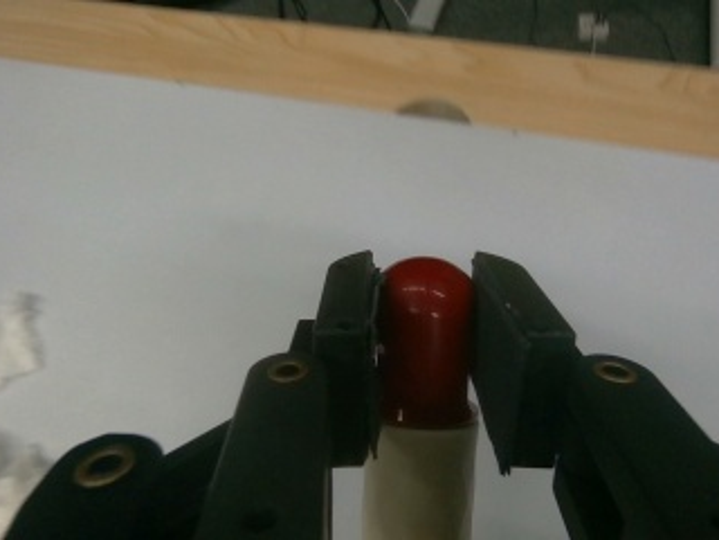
1. Say which is nearer to the lens: the spot at (169, 140) or the spot at (648, 208).
the spot at (648, 208)
2. If you measured from the camera, would the spot at (389, 199) or the spot at (567, 462) be closer?
the spot at (567, 462)
3. I'm trying to figure out if the spot at (441, 482) or the spot at (412, 235) is closer to the camera. Which?
the spot at (441, 482)
4. Please report the distance between the lens and the spot at (207, 178). In cm, please.
25.9 cm
5. Compute the norm of the vector from the spot at (441, 482) to the spot at (169, 140). In cm, please.
24.7 cm
6. Work out how far the spot at (207, 178) is from the spot at (412, 235). In cm, please.
11.3 cm
7. what is distance between the spot at (648, 208) and the spot at (567, 462)
In cm, please.
19.4 cm
